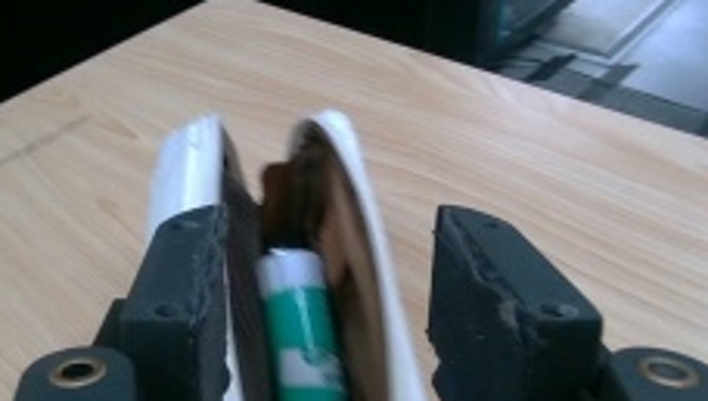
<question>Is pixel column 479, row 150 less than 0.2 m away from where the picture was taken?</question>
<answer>Nope.</answer>
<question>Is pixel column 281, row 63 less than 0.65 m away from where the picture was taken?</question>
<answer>Yep.</answer>
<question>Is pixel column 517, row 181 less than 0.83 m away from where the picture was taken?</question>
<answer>Yep.</answer>
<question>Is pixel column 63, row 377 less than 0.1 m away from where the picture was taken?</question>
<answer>Yep.</answer>
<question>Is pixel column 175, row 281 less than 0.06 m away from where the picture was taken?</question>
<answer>Nope.</answer>
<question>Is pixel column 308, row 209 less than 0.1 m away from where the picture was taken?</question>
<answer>Nope.</answer>
